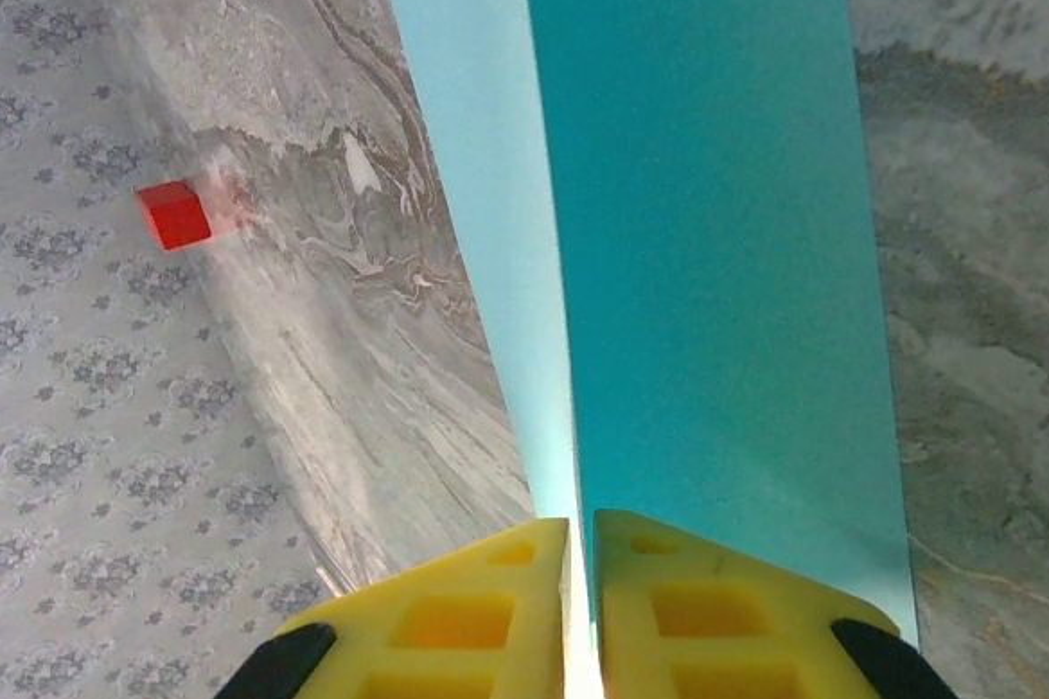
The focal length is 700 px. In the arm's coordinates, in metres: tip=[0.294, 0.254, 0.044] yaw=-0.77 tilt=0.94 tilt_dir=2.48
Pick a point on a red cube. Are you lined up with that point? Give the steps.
Red cube: pixel (171, 207)
Where the gripper would land if lowered straight down: (683, 483)
Gap right in the picture ≈ -0.437 m
Gap up in the picture ≈ -0.103 m, after correcting for the viewing angle (in raw pixels, the point is above the landing spot)
Picture right, in the arm's axes = (cos(yaw), sin(yaw)) = (cos(-0.77), sin(-0.77)) = (0.718, -0.696)
Picture up, in the arm's axes = (-sin(yaw), cos(yaw)) = (0.696, 0.718)
Move = gap right × picture right + gap up × picture up = -0.437 × (0.718, -0.696) + (-0.103) × (0.696, 0.718) = (-0.385, 0.230) m
Goal = tip + move = (0.294, 0.254) + (-0.385, 0.230) = (-0.091, 0.484) m
Length of the move = √((-0.385)² + 0.230²) = 0.448 m
Lined up (within 0.02 m)? 0.448 ≥ 0.02, so no
